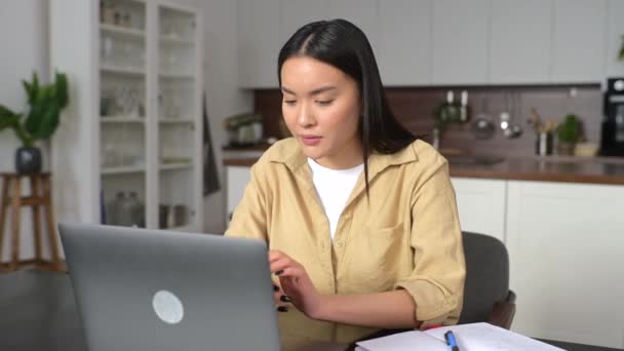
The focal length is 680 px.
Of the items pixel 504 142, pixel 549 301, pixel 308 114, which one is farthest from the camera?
pixel 504 142

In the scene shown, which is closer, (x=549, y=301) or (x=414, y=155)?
(x=414, y=155)

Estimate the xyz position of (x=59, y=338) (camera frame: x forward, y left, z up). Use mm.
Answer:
(1027, 385, -248)

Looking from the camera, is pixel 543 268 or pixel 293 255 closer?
pixel 293 255

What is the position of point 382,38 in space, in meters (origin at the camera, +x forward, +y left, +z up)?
(5.16, -0.54, 1.05)

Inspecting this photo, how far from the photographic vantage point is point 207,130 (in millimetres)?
5438

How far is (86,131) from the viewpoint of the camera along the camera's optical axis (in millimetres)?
4250

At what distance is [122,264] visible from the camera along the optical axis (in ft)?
2.63

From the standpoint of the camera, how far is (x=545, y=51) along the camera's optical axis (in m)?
4.58

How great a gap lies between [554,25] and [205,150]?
109 inches

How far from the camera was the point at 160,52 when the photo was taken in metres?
5.02

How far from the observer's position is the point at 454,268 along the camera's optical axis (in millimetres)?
1169

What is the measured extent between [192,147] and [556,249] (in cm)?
310

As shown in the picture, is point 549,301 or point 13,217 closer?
point 549,301

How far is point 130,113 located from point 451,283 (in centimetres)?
381

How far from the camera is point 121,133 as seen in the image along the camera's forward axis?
4.68 m

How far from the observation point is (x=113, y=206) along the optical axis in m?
4.62

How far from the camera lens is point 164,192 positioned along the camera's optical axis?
5.12 metres

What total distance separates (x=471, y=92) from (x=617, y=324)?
275 centimetres

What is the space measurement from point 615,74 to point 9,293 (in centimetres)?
407

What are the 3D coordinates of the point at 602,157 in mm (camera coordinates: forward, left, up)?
(4457, -1921, 119)

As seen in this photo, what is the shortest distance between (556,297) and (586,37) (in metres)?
2.34

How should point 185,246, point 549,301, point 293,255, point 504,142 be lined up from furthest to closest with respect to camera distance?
point 504,142 > point 549,301 > point 293,255 > point 185,246
